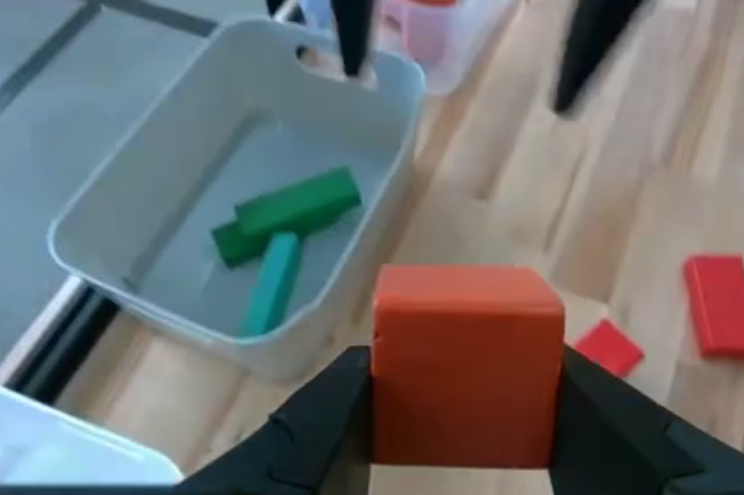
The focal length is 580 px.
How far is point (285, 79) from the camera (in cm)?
38.9
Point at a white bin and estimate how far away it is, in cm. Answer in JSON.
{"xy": [438, 32], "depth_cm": 37.5}
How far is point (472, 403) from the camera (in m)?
0.094
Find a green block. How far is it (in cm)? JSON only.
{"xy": [299, 209], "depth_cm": 35.1}
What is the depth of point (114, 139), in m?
1.656
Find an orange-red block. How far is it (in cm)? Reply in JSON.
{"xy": [465, 317], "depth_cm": 9.1}
